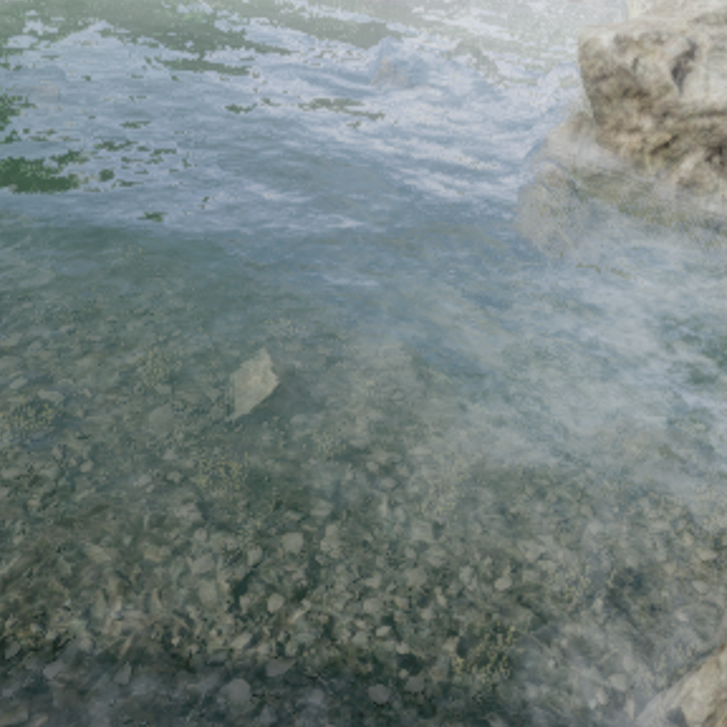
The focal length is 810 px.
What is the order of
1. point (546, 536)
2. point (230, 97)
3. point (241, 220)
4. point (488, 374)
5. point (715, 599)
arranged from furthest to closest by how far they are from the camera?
point (230, 97) > point (241, 220) > point (488, 374) > point (546, 536) > point (715, 599)

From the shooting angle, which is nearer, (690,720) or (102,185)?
(690,720)

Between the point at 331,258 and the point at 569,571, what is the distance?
229 inches

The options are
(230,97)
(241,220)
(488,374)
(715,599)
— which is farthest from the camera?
(230,97)

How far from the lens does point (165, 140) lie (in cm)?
1342

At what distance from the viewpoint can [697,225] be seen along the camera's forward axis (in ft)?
39.2

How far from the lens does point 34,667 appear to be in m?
6.16

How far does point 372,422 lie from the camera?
327 inches

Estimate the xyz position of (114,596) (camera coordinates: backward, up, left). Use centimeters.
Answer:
(-660, -157, 169)

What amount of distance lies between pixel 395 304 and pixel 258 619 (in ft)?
16.1

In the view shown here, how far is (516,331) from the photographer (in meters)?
11.4

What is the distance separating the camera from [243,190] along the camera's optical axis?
12841 mm

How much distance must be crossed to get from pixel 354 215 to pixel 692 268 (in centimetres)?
530

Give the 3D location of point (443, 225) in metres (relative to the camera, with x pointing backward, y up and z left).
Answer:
(-13.08, 2.28, -1.31)

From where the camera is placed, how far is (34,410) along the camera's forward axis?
814 centimetres

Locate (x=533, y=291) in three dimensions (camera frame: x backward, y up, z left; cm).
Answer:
(-1198, 110, -258)

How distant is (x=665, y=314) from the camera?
11131 mm

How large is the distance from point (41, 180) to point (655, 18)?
10.7 metres

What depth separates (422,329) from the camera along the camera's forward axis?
33.4ft

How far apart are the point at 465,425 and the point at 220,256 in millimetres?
4268

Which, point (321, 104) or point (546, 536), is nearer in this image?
point (546, 536)

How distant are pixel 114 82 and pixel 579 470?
12.6 m

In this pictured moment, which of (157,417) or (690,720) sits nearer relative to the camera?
(690,720)
